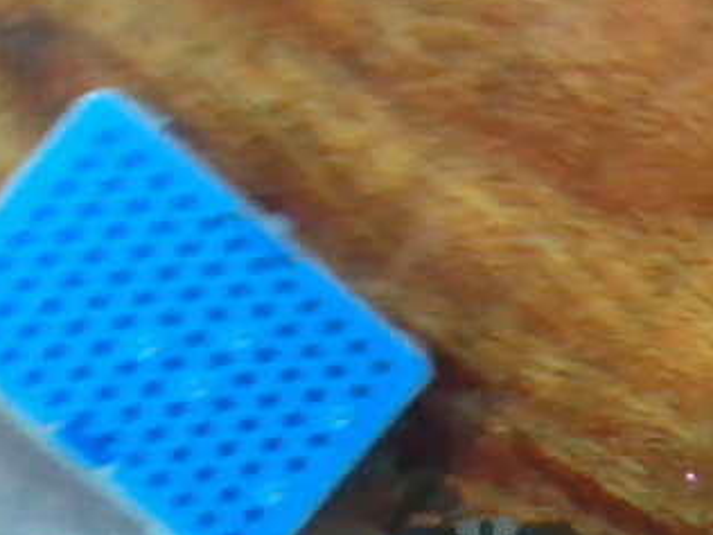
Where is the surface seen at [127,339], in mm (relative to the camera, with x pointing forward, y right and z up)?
(294, -62, -20)

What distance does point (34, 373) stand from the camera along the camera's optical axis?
29.7cm

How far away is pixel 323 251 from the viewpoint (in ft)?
1.050

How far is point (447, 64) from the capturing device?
0.311 m

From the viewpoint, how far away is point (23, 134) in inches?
12.86

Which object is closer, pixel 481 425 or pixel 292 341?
pixel 292 341

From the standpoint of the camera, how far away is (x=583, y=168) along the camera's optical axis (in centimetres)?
30.9

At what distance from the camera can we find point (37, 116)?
1.069 feet

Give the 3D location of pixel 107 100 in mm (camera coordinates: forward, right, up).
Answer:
(288, -66, 45)

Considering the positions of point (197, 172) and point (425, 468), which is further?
point (425, 468)

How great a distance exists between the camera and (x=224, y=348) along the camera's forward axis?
0.955 ft

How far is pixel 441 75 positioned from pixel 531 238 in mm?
57

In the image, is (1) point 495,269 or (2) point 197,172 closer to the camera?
(2) point 197,172

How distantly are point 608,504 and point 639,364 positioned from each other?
4.6 cm

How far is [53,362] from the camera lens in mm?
296

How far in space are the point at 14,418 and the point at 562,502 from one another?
0.558ft

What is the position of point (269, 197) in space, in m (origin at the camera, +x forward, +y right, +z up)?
(0.321, -0.026, 0.022)

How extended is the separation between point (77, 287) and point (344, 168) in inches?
3.28

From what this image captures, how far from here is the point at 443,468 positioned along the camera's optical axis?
32.1 cm

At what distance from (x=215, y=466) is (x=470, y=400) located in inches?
3.12

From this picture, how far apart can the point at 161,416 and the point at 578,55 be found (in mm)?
162
